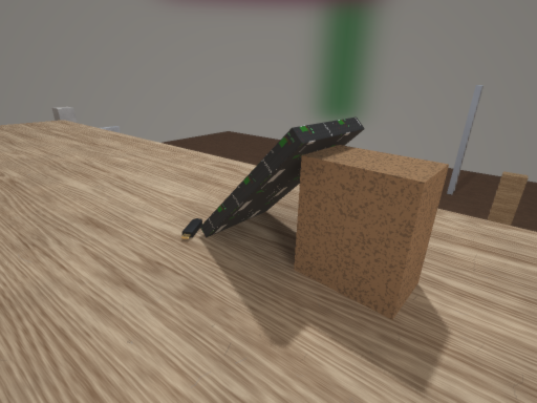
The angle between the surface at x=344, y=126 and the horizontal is 45°.
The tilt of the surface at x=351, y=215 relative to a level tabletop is 90°.
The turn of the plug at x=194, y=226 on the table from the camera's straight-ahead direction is 7°.
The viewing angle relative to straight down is 67°.
